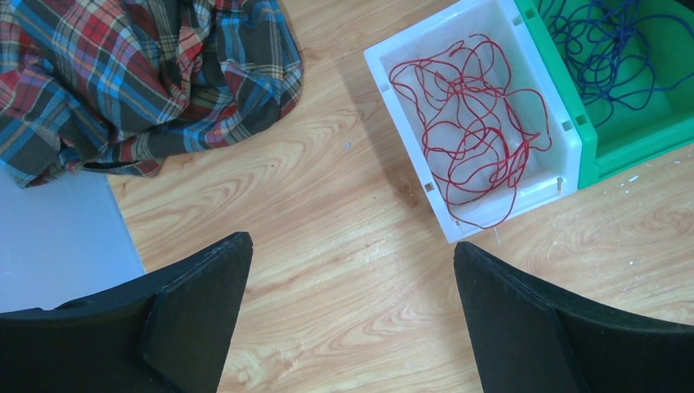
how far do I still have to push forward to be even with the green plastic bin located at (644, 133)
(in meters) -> 0.159 meters
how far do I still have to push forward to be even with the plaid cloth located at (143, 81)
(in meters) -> 0.195 meters
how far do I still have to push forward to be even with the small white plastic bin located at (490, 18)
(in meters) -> 0.219 meters
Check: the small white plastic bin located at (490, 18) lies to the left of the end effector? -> no
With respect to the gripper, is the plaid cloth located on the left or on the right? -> left
